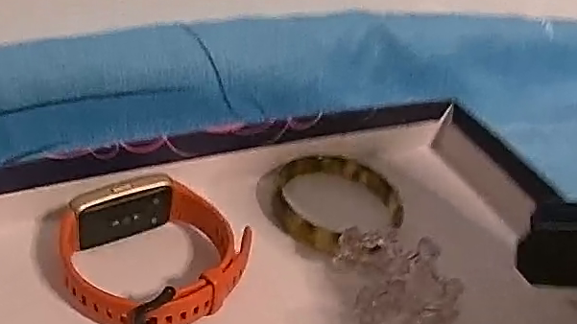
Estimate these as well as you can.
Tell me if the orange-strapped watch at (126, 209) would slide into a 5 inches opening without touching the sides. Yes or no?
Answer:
Yes.
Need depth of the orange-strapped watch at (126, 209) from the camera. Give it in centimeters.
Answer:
23
